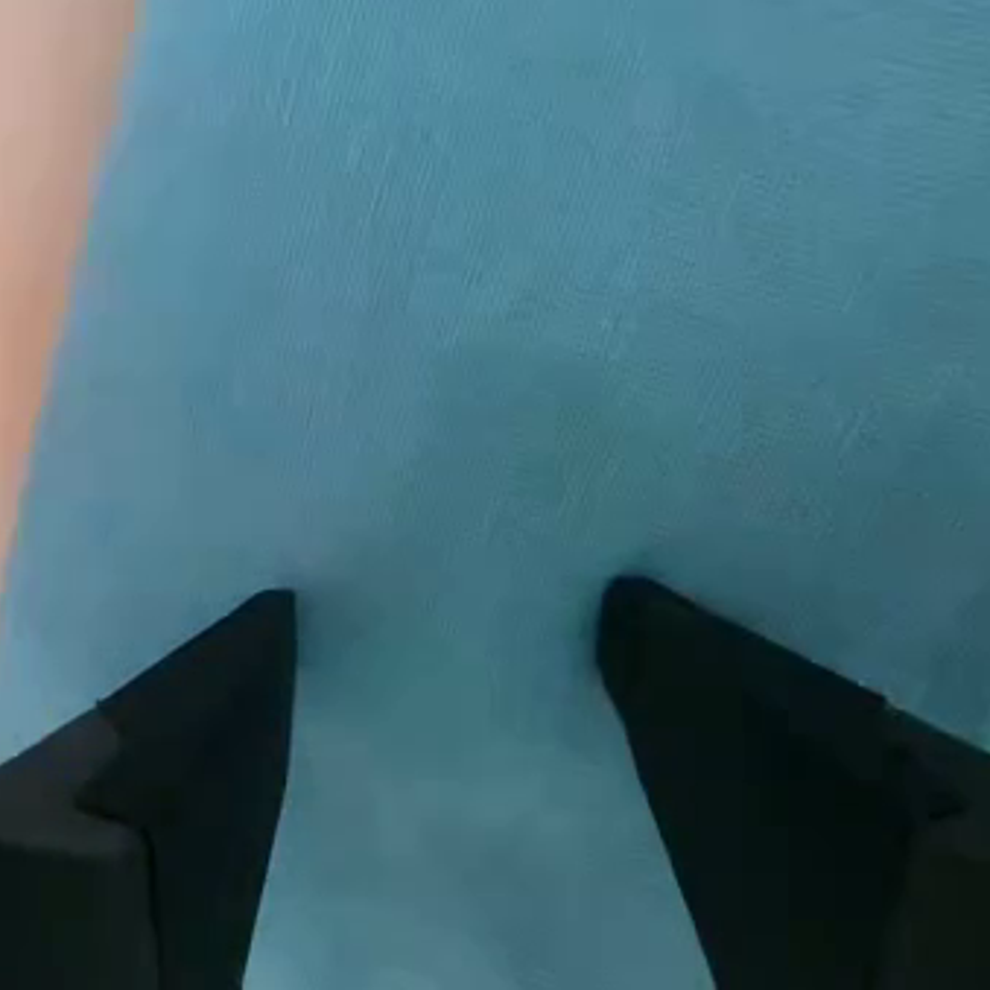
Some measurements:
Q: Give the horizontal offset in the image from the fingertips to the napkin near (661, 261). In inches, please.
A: Right 0.8 inches.
